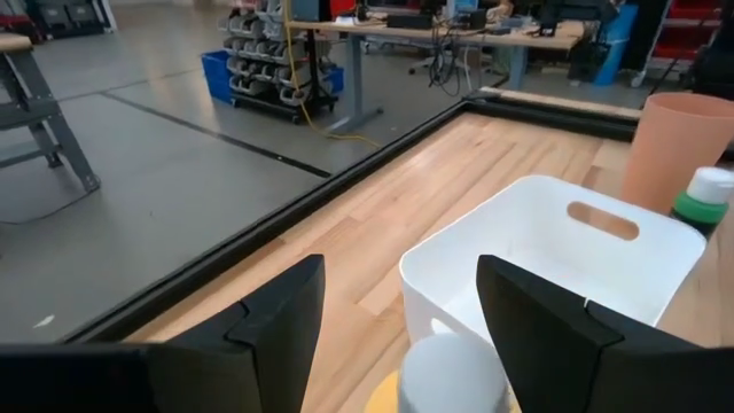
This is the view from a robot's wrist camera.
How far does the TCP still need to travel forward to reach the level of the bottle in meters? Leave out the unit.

0.191

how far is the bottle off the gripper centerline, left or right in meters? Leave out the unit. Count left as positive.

-0.262

